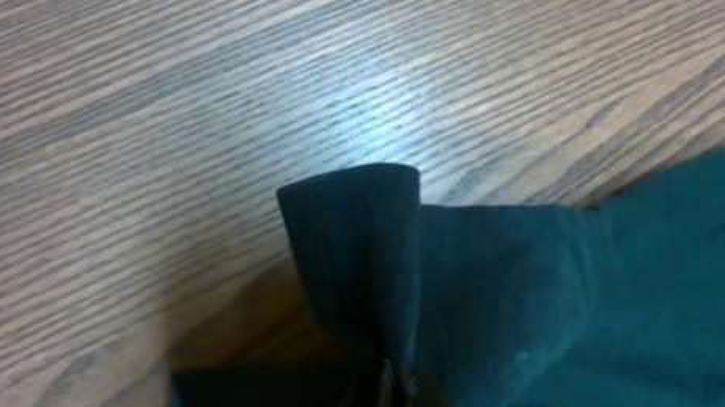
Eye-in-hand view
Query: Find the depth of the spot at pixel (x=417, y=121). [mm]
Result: 229 mm.
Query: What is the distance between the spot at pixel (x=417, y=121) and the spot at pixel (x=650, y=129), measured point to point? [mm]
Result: 116 mm.
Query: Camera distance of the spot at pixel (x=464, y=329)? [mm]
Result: 212 mm.
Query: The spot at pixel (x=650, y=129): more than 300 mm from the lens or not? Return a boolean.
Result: False
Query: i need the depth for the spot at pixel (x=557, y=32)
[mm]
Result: 237 mm.
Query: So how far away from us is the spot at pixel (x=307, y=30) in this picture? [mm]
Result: 226 mm.
